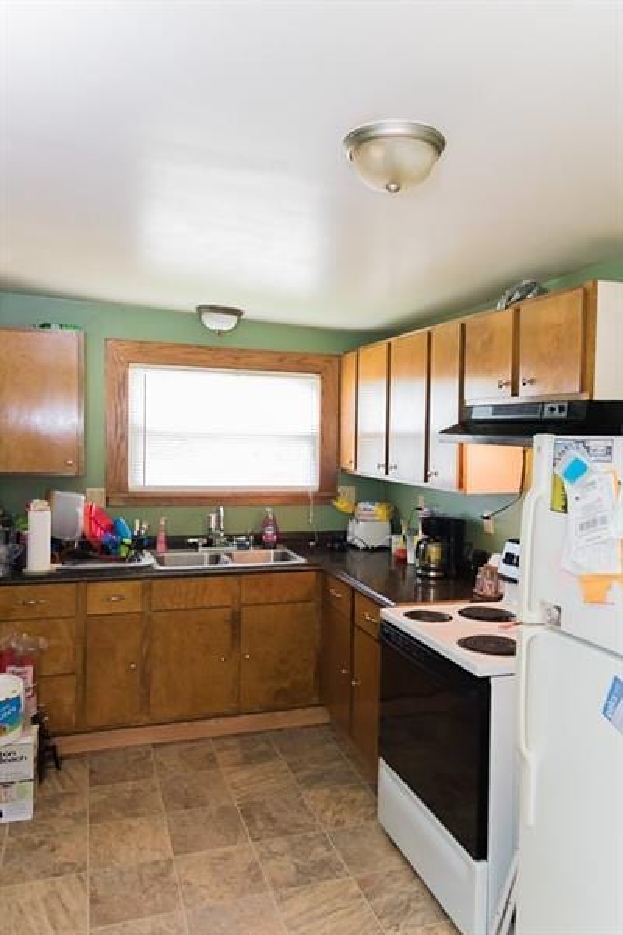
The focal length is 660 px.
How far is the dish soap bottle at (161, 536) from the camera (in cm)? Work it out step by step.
Endpoints: (161, 517), (161, 554)
Physical size ≈ 21.8 cm
Size in pixels = 554 - 517 = 37 px
Distance = focal length * physical size / size in pixels = 660 * 21.8 / 37 = 388.9 cm
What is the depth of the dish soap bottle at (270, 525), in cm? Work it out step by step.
Endpoints: (269, 508), (269, 548)
Physical size ≈ 25.1 cm
Size in pixels = 548 - 508 = 40 px
Distance = focal length * physical size / size in pixels = 660 * 25.1 / 40 = 414.1 cm
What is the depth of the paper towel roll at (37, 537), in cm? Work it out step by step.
Endpoints: (39, 510), (38, 573)
Physical size ≈ 31.0 cm
Size in pixels = sqrt((39 - 38)^2 + (573 - 510)^2) = 63 px
Distance = focal length * physical size / size in pixels = 660 * 31.0 / 63 = 324.8 cm
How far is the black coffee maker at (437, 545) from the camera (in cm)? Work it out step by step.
Endpoints: (439, 514), (439, 577)
Physical size ≈ 32.3 cm
Size in pixels = 577 - 514 = 63 px
Distance = focal length * physical size / size in pixels = 660 * 32.3 / 63 = 338.4 cm
